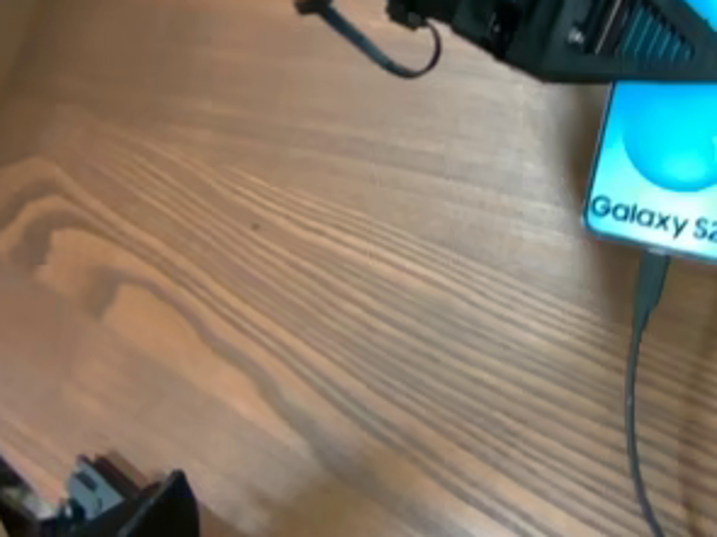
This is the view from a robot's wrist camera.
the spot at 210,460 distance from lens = 55 cm.
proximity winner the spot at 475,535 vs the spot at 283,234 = The spot at 475,535.
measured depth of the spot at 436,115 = 48 cm.
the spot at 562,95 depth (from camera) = 42 cm.
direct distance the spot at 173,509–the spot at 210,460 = 47 cm.
